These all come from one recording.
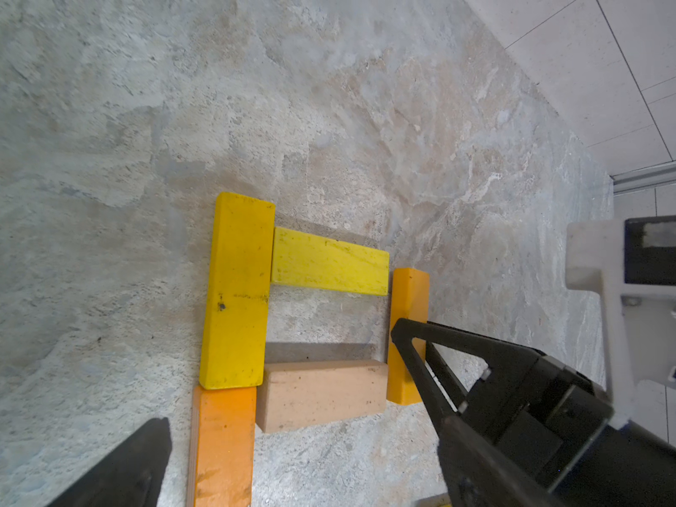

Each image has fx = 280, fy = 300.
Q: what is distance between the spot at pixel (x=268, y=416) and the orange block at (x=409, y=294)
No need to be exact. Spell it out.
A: one hundred twenty-three millimetres
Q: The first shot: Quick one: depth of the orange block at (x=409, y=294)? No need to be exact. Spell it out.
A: two hundred ten millimetres
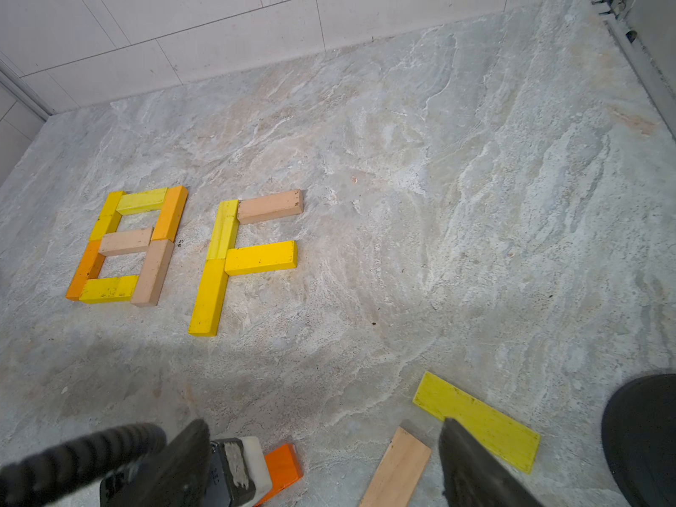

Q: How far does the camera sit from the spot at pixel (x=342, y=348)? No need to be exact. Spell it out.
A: two hundred eighty-six millimetres
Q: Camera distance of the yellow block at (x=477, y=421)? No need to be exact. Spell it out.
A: two hundred thirty millimetres
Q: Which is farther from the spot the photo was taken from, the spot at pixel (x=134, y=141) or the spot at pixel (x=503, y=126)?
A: the spot at pixel (x=134, y=141)
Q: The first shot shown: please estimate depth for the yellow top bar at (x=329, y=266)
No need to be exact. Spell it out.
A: one hundred sixty-eight millimetres
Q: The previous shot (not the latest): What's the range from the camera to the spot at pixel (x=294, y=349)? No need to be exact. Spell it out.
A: one hundred sixty-five millimetres
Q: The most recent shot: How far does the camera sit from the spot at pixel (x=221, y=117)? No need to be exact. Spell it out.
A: five hundred twenty millimetres
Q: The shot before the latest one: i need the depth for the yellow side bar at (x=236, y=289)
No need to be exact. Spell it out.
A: one hundred thirty-two millimetres
